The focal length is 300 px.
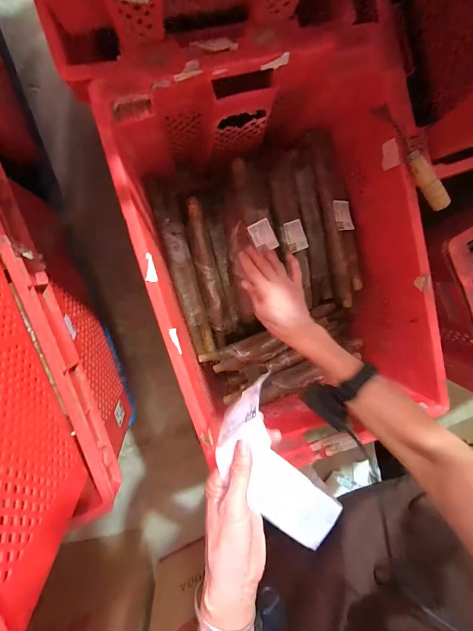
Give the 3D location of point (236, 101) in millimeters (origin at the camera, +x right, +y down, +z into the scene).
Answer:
(0, -327, 465)

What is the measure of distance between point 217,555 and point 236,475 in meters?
0.065

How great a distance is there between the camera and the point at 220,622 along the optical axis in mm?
257

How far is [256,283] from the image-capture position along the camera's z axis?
0.450 meters

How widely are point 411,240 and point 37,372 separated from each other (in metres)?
0.609

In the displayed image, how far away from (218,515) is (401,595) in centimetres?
29.3

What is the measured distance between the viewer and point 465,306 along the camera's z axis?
0.528 metres

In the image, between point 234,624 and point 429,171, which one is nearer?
point 234,624

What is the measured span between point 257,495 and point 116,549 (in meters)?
0.833

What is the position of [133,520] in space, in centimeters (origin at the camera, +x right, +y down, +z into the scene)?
(-32.1, 63.9, 94.6)

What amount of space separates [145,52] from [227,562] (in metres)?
0.591

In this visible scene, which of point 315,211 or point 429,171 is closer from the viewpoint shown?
point 429,171

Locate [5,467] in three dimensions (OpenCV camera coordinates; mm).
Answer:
(-244, 160, 320)

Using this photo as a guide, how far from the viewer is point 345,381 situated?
40.2 cm

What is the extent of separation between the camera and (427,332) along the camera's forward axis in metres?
0.512

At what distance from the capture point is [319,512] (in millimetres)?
367

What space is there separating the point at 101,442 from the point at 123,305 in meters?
0.464

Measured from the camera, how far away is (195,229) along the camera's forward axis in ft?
1.929

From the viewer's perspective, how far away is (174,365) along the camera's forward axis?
0.453m

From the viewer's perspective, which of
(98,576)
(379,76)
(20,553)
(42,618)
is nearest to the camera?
(20,553)

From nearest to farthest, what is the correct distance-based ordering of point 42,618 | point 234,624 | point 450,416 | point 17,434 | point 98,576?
point 234,624
point 17,434
point 42,618
point 98,576
point 450,416

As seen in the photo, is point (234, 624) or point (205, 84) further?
point (205, 84)

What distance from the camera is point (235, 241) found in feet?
2.029
